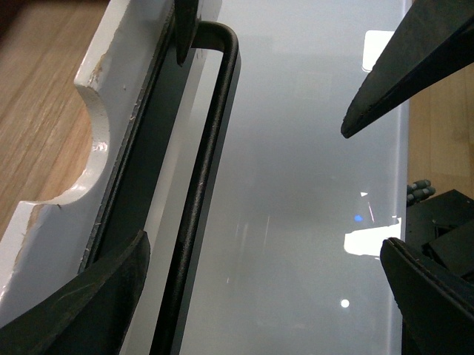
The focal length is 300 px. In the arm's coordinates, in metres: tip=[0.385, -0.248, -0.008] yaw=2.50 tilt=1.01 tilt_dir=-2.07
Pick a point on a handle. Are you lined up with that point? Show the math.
Handle: pixel (200, 200)
Going straight down, the gripper lands at: (288, 296)
Gap right in the picture ≈ -0.022 m
Gap up in the picture ≈ 0.016 m
Picture right, in the arm's axes = (cos(yaw), sin(yaw)) = (cos(2.50), sin(2.50)) = (-0.801, 0.598)
Picture up, in the arm's axes = (-sin(yaw), cos(yaw)) = (-0.598, -0.801)
Move = gap right × picture right + gap up × picture up = -0.022 × (-0.801, 0.598) + 0.016 × (-0.598, -0.801) = (0.008, -0.026) m
New position = tip + move = (0.385, -0.248) + (0.008, -0.026) = (0.393, -0.274) m
Length of the move = √(0.008² + (-0.026)²) = 0.027 m
Lined up (within 0.02 m)? 0.027 ≥ 0.02, so no
